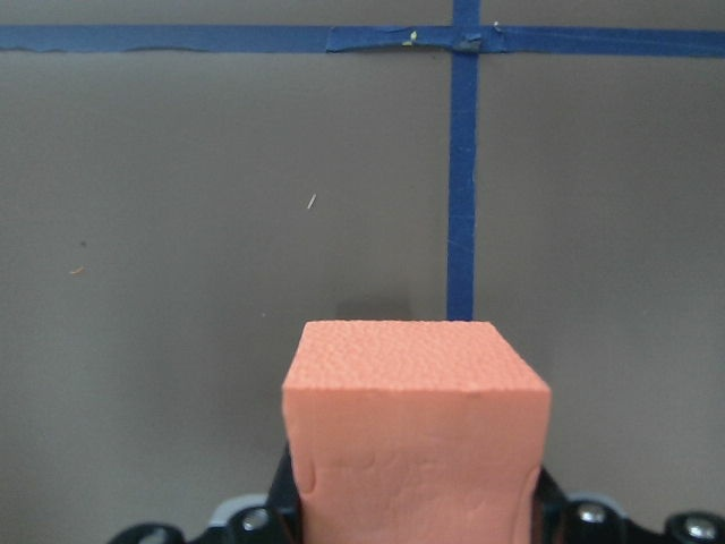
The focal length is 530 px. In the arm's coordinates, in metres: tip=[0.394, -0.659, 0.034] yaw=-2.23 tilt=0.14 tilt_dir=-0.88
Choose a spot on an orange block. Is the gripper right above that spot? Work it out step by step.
Orange block: at (416, 419)
Going straight down, the gripper lands at: (404, 463)
Gap right in the image ≈ -0.001 m
Gap up in the image ≈ 0.024 m
Image right, in the arm's axes = (cos(yaw), sin(yaw)) = (cos(-2.23), sin(-2.23)) = (-0.612, -0.790)
Image up, in the arm's axes = (-sin(yaw), cos(yaw)) = (0.790, -0.612)
Move = gap right · image right + gap up · image up = -0.001 · (-0.612, -0.790) + 0.024 · (0.790, -0.612) = (0.020, -0.014) m
New position = tip + move = (0.394, -0.659) + (0.020, -0.014) = (0.414, -0.673) m
Distance to move = √(0.020² + (-0.014)²) = 0.024 m
Lined up (within 0.02 m)? 0.024 ≥ 0.02, so no
